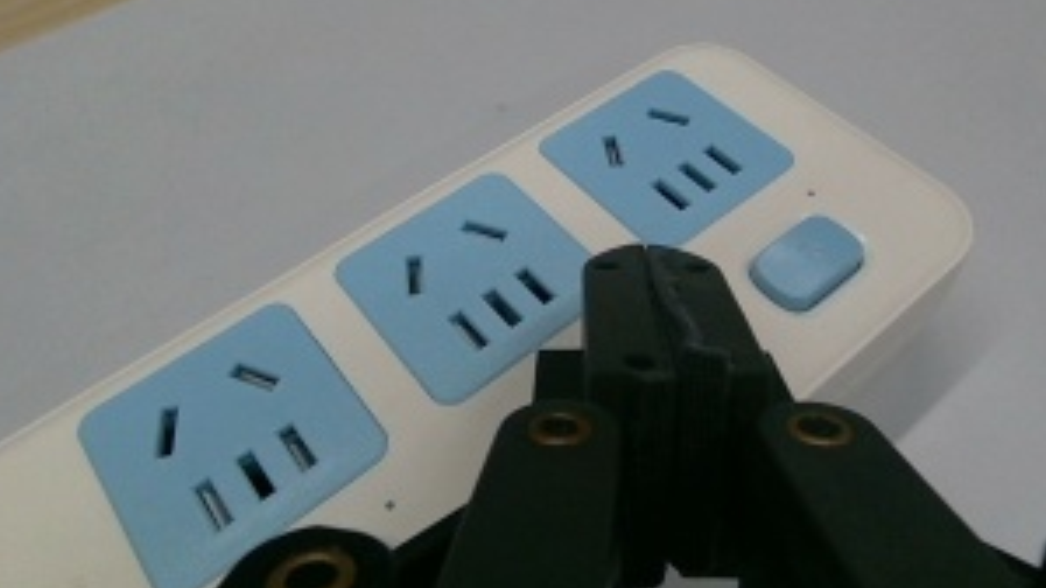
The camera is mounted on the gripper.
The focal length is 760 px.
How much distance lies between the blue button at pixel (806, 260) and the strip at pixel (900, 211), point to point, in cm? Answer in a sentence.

As the crow flies, the blue button at pixel (806, 260) to the strip at pixel (900, 211) is 2.1 centimetres.

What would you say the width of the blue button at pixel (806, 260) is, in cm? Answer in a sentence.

The real width of the blue button at pixel (806, 260) is roughly 1.2 centimetres.

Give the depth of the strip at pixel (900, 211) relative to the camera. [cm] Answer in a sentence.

Judging by eye, the strip at pixel (900, 211) is 12.7 centimetres from the camera.

